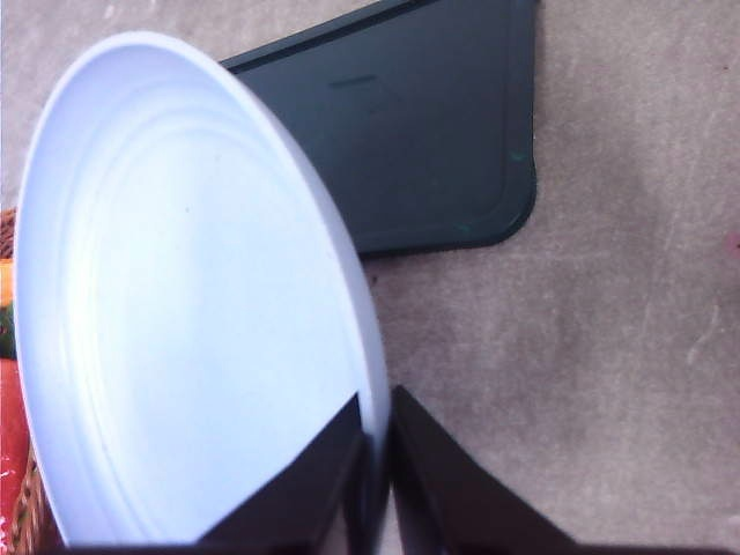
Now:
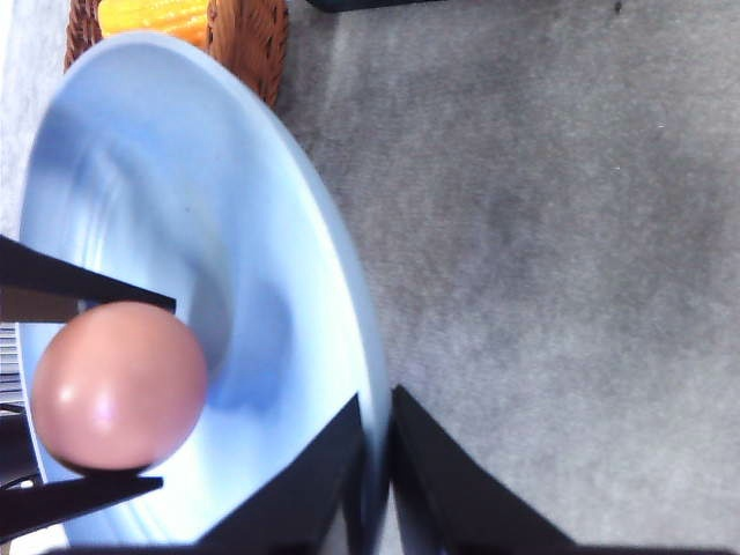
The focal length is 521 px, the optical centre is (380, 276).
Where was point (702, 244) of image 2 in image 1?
hidden
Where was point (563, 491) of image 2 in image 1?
out of view
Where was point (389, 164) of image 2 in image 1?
hidden
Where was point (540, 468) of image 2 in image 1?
out of view
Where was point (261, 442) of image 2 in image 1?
out of view
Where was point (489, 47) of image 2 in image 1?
hidden
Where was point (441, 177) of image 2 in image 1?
hidden
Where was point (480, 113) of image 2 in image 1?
hidden
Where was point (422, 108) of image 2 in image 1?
hidden
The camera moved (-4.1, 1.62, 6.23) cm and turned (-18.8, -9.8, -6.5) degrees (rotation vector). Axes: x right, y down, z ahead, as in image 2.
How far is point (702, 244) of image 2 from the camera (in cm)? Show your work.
Match in image 1: hidden, so can't triangulate
Depth by eye ~ 17.1 cm
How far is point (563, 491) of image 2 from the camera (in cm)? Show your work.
Match in image 1: out of view, so can't triangulate
Depth by eye ~ 19.3 cm
